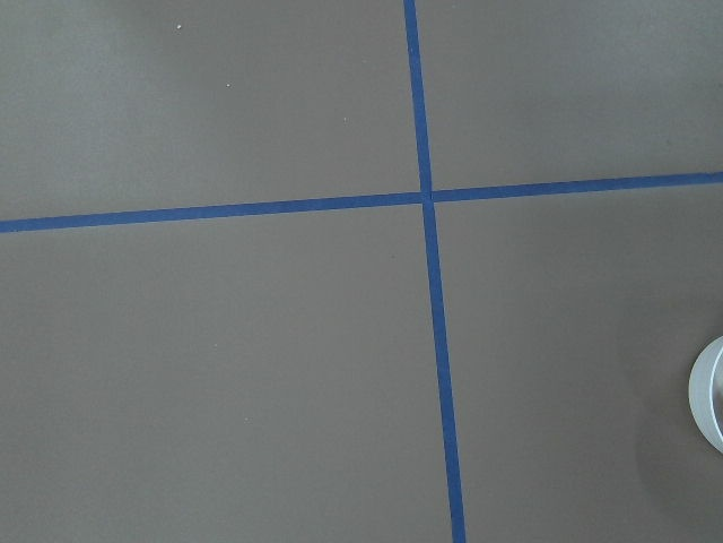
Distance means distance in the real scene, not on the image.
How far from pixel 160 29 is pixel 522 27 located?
312 mm

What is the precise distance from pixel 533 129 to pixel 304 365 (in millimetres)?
270

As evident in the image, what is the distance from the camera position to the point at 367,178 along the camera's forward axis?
0.432 meters

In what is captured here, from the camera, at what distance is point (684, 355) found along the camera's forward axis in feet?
1.336

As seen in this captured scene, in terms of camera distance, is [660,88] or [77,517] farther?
[660,88]

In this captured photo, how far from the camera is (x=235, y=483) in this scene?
0.394 metres

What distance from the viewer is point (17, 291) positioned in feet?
1.371

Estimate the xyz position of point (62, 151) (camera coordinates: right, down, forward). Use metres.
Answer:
(-0.249, -0.103, 0.437)

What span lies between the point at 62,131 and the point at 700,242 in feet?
1.745

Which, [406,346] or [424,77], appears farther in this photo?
[424,77]

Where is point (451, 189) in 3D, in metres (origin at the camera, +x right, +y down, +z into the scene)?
(0.073, -0.070, 0.430)

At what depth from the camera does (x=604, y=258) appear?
42.0 centimetres

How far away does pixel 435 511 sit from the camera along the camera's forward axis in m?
0.390

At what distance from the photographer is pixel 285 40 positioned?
0.452 m

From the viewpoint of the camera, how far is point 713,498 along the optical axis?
390 millimetres

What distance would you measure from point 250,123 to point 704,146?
1.240ft

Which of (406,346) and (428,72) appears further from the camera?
(428,72)

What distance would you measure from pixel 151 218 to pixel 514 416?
32.6 centimetres

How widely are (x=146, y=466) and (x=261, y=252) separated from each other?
18.4 centimetres

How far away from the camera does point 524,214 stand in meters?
0.426

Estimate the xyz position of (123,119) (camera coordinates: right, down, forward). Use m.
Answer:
(-0.200, -0.130, 0.441)
